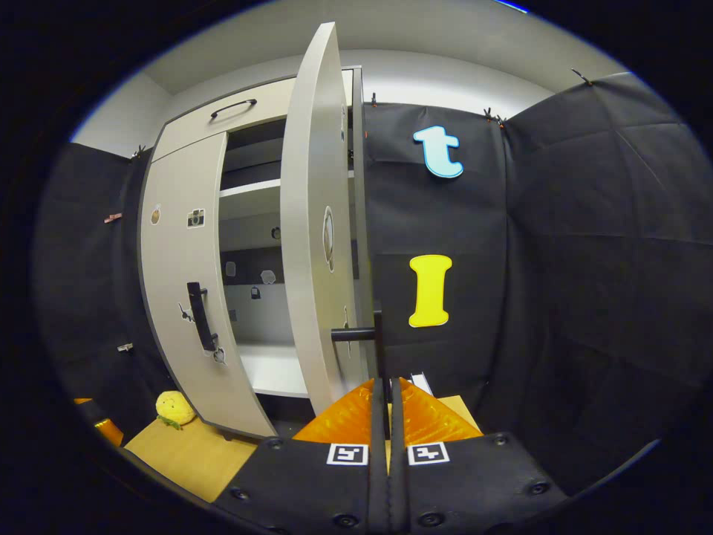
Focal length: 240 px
<question>How far from the camera would you say the spot at (194, 301) is (cm)?</question>
<answer>The distance from the camera to the spot at (194, 301) is 34.3 centimeters.</answer>
<question>Where along the depth axis is the spot at (312, 266), counting from the camera (cm)?</question>
<answer>From the lens, the spot at (312, 266) is about 12.0 centimeters away.</answer>
<question>How far is the spot at (258, 311) from me, looking through this camera (cm)?</question>
<answer>From the look of it, the spot at (258, 311) is 68.5 centimeters from the camera.</answer>
<question>How far back from the lens is the spot at (493, 398) (cm)?</question>
<answer>The depth of the spot at (493, 398) is 86.1 centimeters.</answer>
<question>Check which of the spot at (320, 154) and the spot at (330, 439) is farther from the camera.</question>
<answer>Seen from the camera, of the spot at (320, 154) and the spot at (330, 439) the further one is the spot at (320, 154).</answer>
<question>Give me the depth of the spot at (490, 354). In cm, please.</question>
<answer>The camera's distance to the spot at (490, 354) comes out to 89.2 centimeters.</answer>
<question>I'm wondering how far the spot at (493, 398) is from the spot at (194, 301). In cm, please.</question>
<answer>Measured point to point, the spot at (194, 301) and the spot at (493, 398) are 126.9 centimeters apart.</answer>
